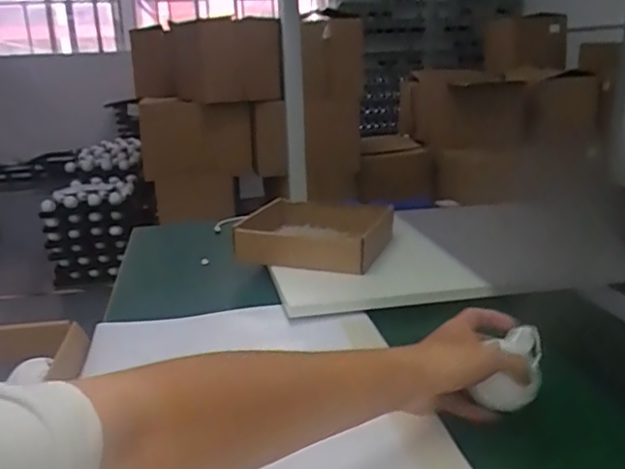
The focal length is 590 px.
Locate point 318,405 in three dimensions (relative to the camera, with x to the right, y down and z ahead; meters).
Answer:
(0.004, 0.117, 0.405)

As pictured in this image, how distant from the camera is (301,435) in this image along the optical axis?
1.324 feet

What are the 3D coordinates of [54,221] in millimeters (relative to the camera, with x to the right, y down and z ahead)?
(-1182, -60, 2711)

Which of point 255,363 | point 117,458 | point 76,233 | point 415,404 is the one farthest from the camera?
point 76,233

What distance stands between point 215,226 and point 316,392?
2.418ft

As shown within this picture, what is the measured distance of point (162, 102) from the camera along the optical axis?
2.673 meters

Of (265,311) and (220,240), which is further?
(220,240)

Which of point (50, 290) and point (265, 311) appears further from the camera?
point (50, 290)

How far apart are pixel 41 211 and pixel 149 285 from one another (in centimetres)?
178.5

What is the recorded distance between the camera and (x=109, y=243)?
8.978ft

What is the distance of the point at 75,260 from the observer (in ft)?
8.988

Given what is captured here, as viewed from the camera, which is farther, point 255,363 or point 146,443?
point 255,363

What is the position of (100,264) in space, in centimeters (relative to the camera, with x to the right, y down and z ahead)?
(-98.9, 13.8, 275.6)

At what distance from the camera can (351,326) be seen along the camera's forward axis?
29.67 inches

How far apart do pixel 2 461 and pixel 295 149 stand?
2.754 ft

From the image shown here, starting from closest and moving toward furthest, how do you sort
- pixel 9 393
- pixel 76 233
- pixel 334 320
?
pixel 9 393, pixel 334 320, pixel 76 233

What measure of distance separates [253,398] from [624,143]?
1055 millimetres

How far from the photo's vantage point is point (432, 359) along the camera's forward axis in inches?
18.12

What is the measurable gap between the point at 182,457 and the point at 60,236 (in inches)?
102.61

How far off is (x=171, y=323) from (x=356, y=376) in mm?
390

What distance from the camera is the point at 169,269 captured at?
3.854 feet

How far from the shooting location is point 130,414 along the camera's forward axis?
1.108 feet

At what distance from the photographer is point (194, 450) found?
358mm
